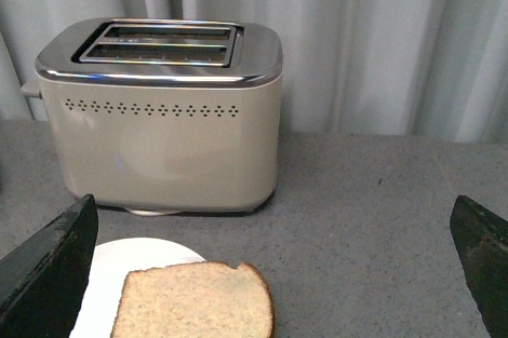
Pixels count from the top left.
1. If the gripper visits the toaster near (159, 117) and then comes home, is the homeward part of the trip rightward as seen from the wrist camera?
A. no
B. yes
B.
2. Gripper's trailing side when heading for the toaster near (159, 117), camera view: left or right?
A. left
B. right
B.
